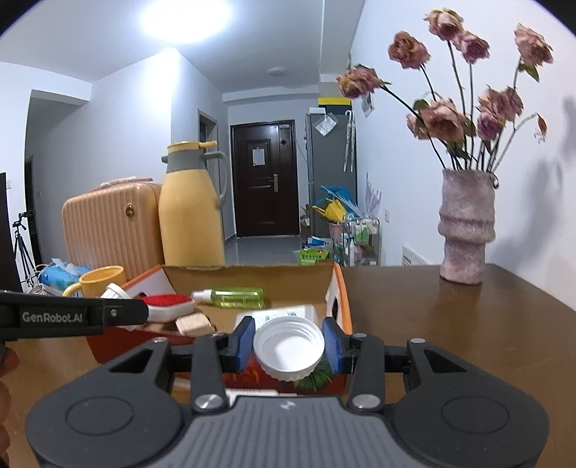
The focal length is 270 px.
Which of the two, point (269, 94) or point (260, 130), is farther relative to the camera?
point (260, 130)

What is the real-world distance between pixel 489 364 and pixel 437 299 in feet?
0.661

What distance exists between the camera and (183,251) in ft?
1.750

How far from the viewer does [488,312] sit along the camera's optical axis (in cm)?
36.2

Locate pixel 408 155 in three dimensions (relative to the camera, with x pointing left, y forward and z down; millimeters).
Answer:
(-673, 1333, -593)

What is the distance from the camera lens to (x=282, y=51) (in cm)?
268.2

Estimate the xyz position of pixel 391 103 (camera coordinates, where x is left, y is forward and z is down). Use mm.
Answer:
(-667, 1443, -1019)

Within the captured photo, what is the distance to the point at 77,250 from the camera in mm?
536

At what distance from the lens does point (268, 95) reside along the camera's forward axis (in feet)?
13.274

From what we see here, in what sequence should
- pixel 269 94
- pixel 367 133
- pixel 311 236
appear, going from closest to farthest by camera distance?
pixel 367 133
pixel 311 236
pixel 269 94

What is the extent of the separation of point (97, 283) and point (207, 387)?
17.55 inches

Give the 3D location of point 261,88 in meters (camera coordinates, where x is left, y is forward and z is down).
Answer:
(0.480, 3.994, -3.008)

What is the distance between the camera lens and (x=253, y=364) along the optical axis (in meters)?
0.238

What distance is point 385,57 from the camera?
132.1 centimetres

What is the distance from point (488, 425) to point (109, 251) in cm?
68.5

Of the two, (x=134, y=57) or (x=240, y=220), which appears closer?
(x=134, y=57)

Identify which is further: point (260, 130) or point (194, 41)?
point (260, 130)

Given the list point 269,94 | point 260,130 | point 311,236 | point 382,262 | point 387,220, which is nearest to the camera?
point 387,220

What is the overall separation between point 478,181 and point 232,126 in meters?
4.819

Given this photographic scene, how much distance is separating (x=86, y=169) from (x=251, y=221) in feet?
9.864

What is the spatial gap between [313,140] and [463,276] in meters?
2.761

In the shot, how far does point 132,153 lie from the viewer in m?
2.507

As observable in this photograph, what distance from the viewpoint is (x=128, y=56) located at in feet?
6.632
